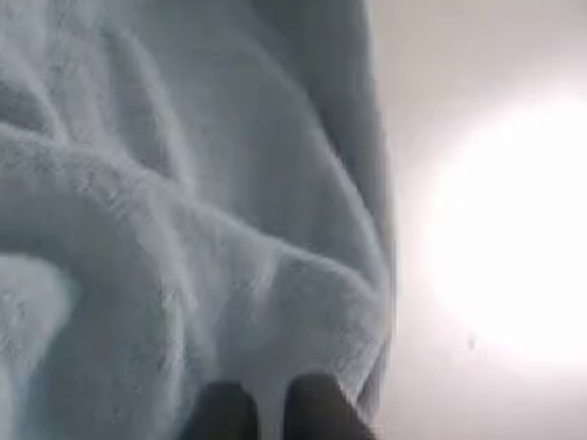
In this image, which is closer: point x=461, y=34 or point x=565, y=333?
Answer:
Point x=565, y=333 is closer to the camera.
Distance from camera: which is greater, point x=552, y=401 or point x=480, y=11?
Answer:
Point x=480, y=11 is the farther one.
Depth of point x=492, y=241 from the viewer?
Answer:
Roughly 44.8 centimetres from the viewpoint.
Depth of point x=428, y=104 from the viewer?
Answer:
Point x=428, y=104 sits about 47.7 centimetres away.
Point x=480, y=11 from point x=428, y=104, distance?
Answer:
The distance is about 12.1 centimetres.
Guess how far point x=585, y=320 is from the lens.
Answer:
That's 46.2 centimetres.
I want to know how far point x=492, y=241 is from point x=585, y=320.
Answer:
About 5.8 centimetres.
